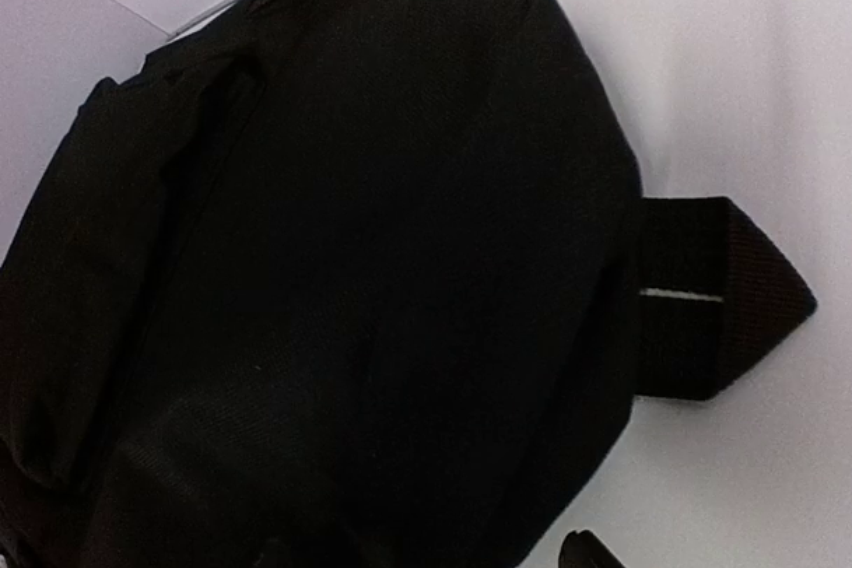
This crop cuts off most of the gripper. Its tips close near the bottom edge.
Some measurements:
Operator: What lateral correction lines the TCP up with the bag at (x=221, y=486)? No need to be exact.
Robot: 60 mm to the left
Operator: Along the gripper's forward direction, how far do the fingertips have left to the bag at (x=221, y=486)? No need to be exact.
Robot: 21 mm
